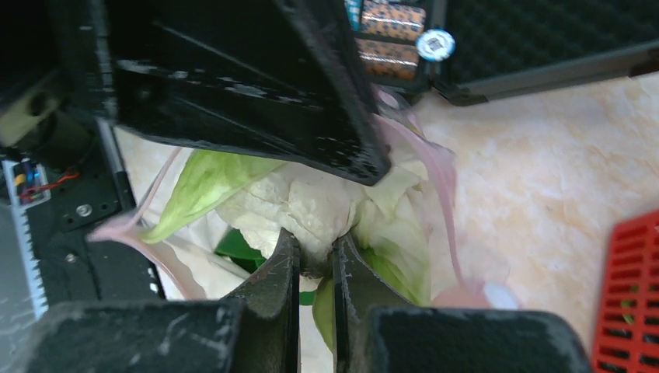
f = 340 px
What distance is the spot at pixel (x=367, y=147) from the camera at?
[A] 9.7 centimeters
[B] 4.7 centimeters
[A] 9.7 centimeters
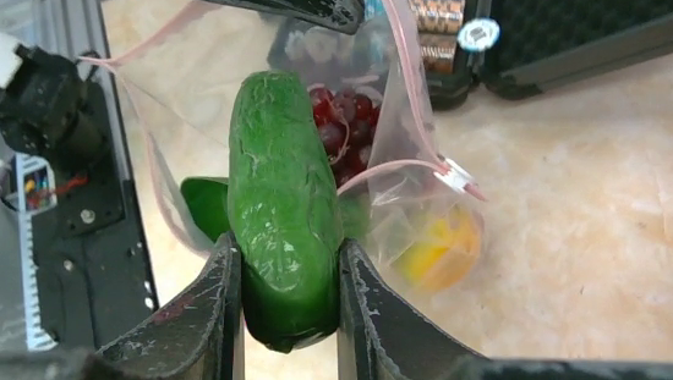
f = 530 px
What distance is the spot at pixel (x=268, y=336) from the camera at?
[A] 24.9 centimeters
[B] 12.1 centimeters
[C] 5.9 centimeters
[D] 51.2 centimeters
[B] 12.1 centimeters
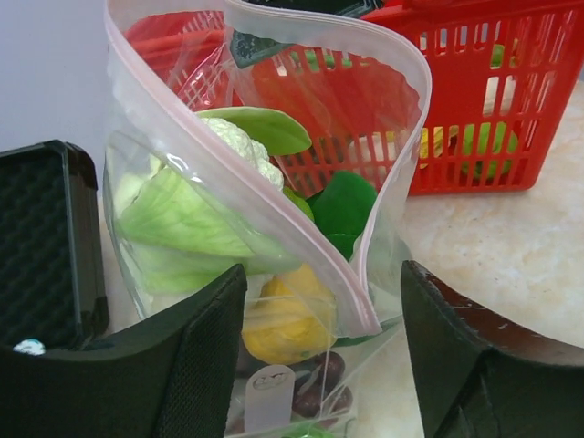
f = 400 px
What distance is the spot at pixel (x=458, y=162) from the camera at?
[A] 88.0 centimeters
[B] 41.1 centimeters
[B] 41.1 centimeters
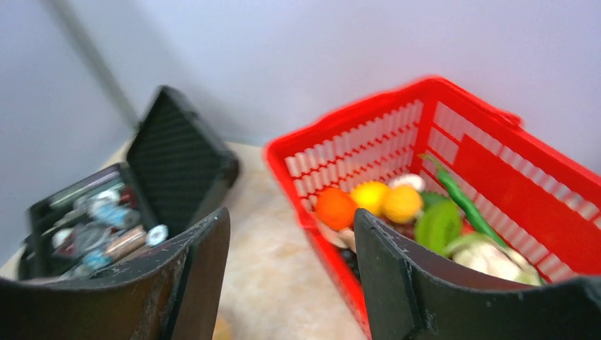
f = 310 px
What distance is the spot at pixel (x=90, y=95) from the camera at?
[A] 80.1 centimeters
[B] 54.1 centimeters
[A] 80.1 centimeters
